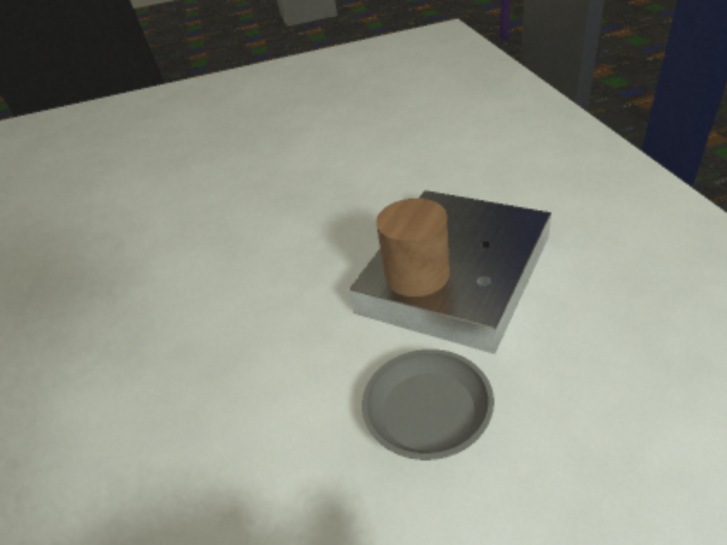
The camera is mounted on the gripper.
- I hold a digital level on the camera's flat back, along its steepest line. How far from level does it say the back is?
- 50°.
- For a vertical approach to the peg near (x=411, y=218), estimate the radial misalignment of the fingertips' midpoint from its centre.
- 7 in.
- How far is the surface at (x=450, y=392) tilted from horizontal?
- 0°.
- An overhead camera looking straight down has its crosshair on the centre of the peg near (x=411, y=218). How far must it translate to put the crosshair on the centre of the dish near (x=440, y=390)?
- 3 in.
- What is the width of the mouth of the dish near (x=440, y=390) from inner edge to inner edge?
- 2 in.
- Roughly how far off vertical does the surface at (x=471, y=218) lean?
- 90°.
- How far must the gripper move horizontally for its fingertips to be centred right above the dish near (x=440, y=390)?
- 4 in.
